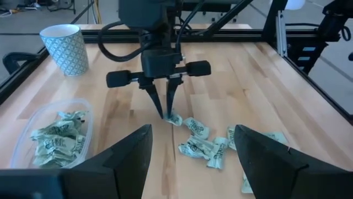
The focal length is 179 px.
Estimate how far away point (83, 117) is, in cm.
35.2
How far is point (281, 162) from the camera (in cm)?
6.5
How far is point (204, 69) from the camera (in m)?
0.321
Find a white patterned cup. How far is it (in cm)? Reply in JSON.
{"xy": [65, 49], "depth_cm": 40.1}
